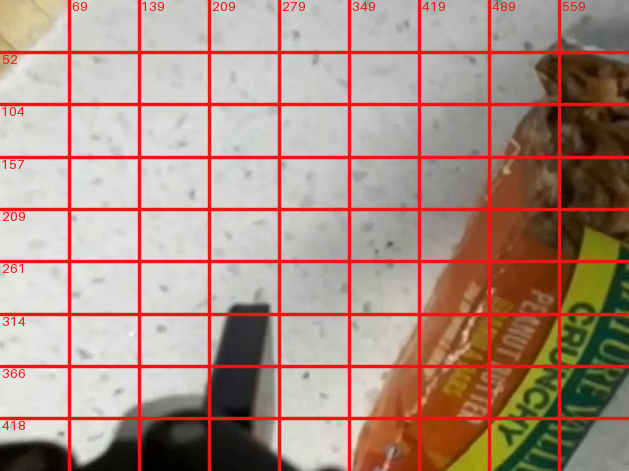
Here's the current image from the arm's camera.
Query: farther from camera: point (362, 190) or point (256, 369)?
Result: Point (362, 190).
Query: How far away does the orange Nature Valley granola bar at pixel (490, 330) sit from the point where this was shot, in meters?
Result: 0.186m.
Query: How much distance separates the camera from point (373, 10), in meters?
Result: 0.186m.
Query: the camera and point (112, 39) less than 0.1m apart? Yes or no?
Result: No.
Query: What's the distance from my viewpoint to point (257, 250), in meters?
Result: 0.207m.
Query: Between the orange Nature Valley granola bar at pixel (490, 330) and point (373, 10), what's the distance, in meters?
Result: 0.069m.
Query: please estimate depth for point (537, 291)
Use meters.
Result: 0.181m.
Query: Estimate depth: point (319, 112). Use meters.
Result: 0.194m.
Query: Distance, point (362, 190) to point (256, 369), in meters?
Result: 0.075m.
